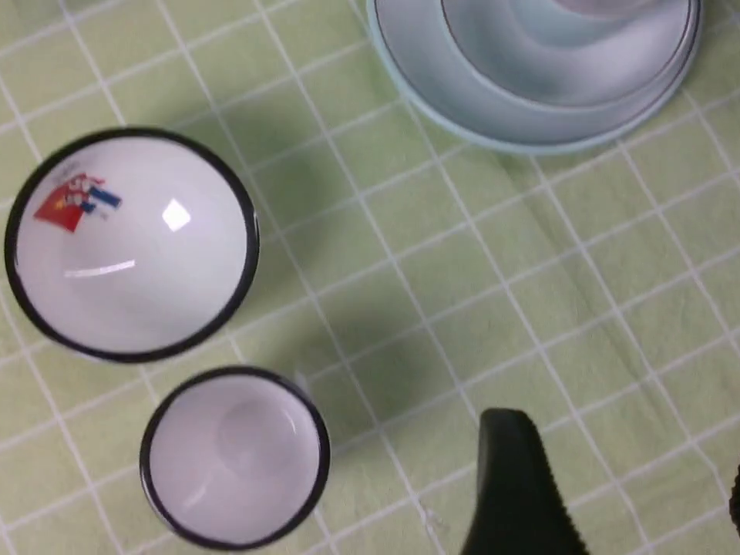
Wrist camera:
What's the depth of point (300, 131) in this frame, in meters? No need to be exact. Looks like 0.38 meters.
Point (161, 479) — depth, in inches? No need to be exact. Close to 11 inches.
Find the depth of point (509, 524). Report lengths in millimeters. Depth: 88 millimeters.
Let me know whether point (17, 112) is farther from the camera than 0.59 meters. no
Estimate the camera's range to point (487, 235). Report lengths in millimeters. 376 millimeters or so.
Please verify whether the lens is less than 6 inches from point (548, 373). no
